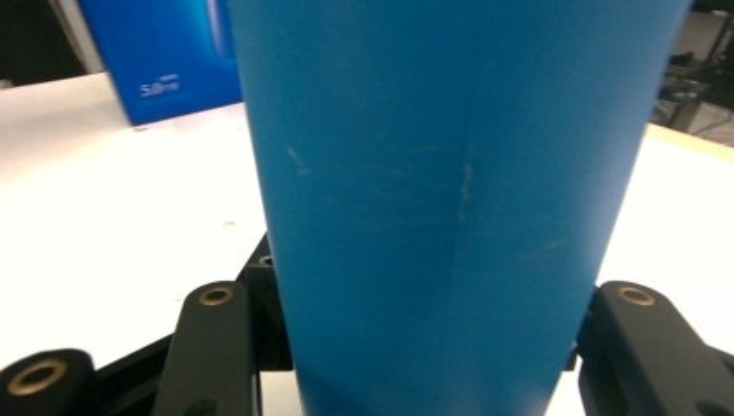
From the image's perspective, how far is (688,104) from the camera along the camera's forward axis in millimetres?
1157

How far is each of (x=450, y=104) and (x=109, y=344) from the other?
18.7 cm

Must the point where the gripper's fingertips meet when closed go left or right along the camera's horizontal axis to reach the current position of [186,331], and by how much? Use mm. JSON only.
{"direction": "left", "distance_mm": 40}

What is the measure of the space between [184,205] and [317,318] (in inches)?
8.62

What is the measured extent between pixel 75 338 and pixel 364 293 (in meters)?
0.176

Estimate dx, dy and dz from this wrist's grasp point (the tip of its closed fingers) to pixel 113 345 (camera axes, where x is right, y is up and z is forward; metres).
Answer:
(-0.120, -0.054, 0.051)

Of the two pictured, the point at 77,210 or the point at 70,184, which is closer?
the point at 77,210

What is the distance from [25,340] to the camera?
6.55 inches

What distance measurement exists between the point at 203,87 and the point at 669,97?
4.486 ft

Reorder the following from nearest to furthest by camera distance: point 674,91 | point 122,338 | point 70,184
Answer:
point 122,338, point 70,184, point 674,91

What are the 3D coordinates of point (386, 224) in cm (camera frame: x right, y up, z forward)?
(0.3, -0.2, 5.0)

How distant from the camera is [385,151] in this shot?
0.147ft

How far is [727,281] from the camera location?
0.191m

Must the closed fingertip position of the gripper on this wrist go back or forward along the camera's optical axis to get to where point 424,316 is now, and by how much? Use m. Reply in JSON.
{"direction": "back", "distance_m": 0.056}

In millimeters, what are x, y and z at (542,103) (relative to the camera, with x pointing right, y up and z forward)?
(19, 11, 41)

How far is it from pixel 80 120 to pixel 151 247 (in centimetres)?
24.4

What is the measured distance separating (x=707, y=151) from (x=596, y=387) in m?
0.363

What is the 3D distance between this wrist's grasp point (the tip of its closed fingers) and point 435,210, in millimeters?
65

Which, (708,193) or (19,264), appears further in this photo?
(708,193)

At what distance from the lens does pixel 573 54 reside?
39 mm

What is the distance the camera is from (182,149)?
1.029 ft

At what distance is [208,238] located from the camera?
0.222m

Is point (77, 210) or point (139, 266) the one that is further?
point (77, 210)

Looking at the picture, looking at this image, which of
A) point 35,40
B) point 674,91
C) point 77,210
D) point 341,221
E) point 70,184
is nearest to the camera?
point 341,221

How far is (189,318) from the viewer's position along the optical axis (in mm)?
68

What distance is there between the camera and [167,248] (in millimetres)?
215

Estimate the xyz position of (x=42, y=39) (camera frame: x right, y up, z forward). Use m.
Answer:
(-1.155, 0.601, 1.334)
